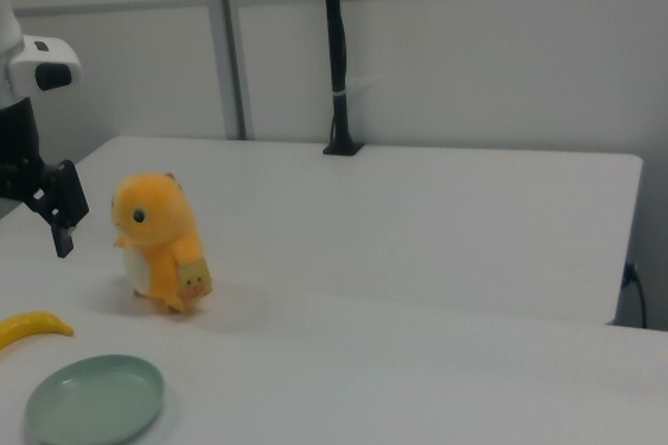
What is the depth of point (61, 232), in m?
0.842
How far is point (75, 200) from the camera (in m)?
0.827
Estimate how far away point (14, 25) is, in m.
0.732
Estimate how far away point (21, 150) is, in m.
0.784
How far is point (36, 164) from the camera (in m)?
0.809
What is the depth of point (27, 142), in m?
0.786
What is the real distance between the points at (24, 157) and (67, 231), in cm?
9.1
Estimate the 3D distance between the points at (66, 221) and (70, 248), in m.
0.042
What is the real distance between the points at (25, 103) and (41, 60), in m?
0.050
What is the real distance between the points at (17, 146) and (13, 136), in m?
0.011
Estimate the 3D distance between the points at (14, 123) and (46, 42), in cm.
8.3
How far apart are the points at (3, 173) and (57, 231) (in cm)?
7.6
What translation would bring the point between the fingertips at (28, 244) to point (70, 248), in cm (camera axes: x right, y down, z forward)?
4.9, 0.7, -2.9
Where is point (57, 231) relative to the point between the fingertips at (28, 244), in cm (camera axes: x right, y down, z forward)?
3.9, -0.8, -4.4
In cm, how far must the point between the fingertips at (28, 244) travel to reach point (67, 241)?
6.0
